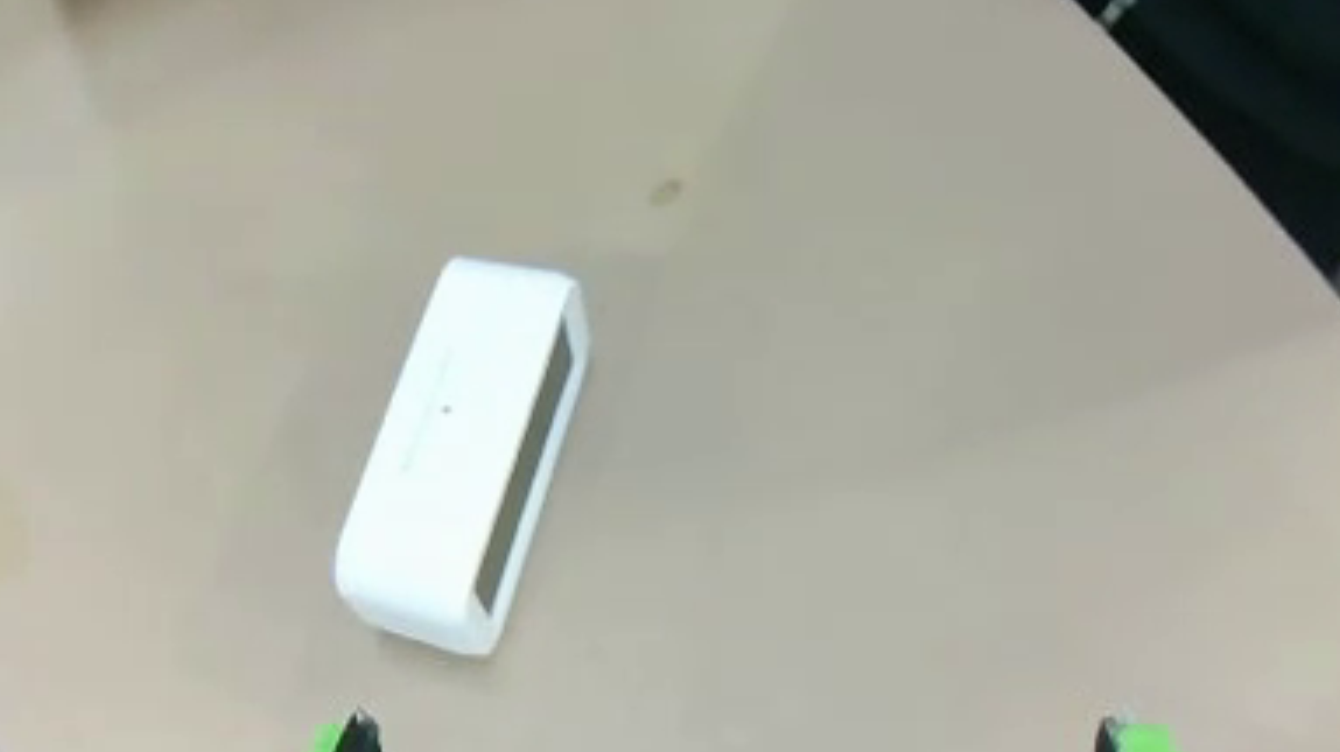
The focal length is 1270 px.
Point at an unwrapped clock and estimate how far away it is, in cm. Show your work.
Location: (463, 445)
Edges: (403, 639), (527, 267)
Apparent span = √((527 - 403)² + (639 - 267)²) = 392 px
Actual span ≈ 13.8 cm
Depth = focal length · actual span / apparent span = 1270 · 13.8 / 392 = 44.7 cm
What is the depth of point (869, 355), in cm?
51.9
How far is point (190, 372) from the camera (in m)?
0.515
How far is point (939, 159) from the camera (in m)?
0.562
